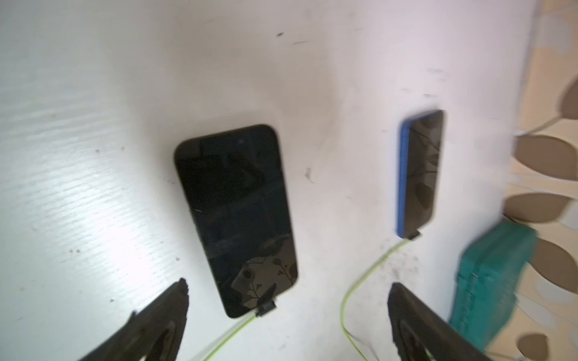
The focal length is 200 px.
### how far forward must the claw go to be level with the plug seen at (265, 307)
About 0.055 m.

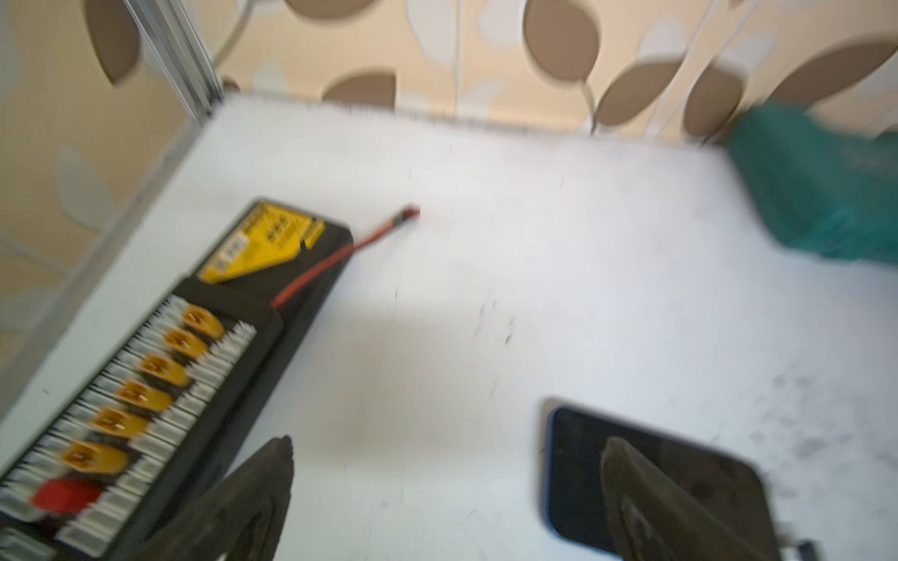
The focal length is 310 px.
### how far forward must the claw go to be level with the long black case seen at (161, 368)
About 0.066 m.

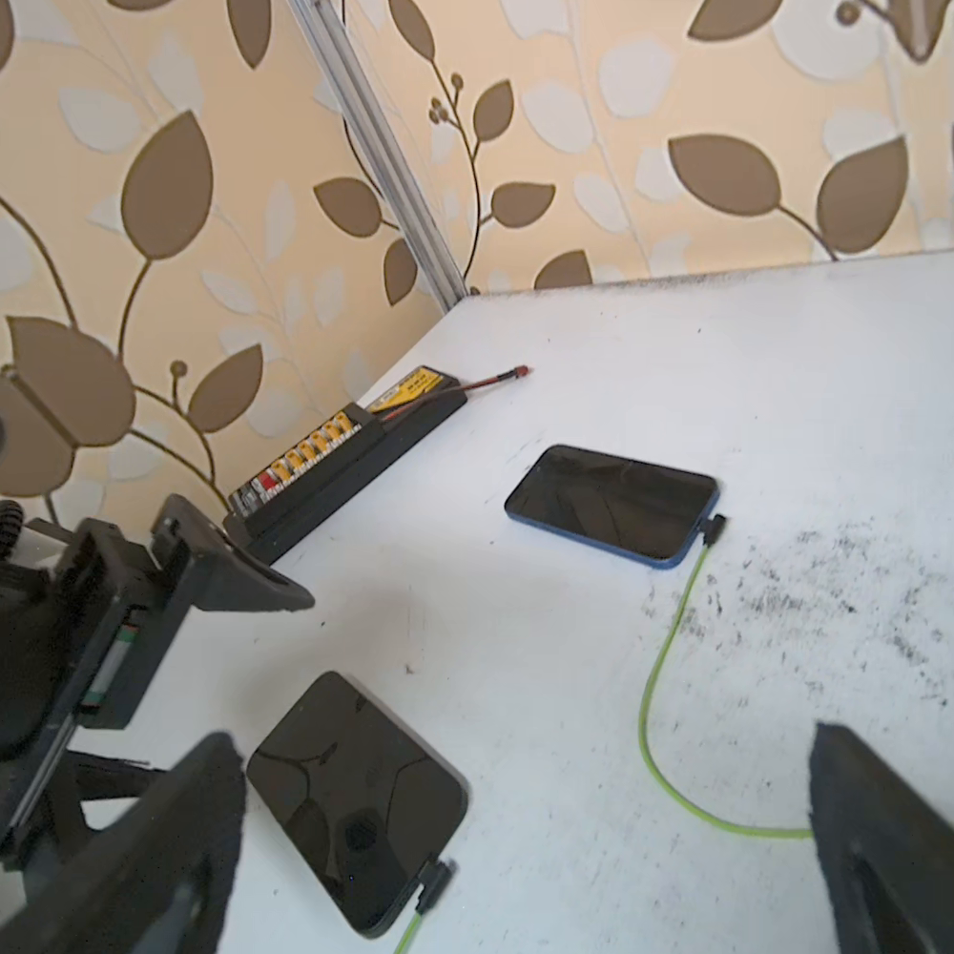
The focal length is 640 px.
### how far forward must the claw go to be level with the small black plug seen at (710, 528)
About 0.254 m.

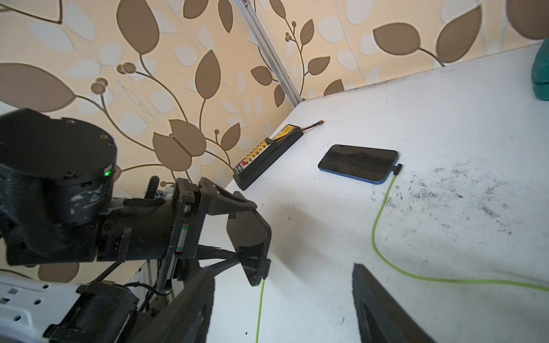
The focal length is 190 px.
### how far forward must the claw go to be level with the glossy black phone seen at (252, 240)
About 0.120 m.

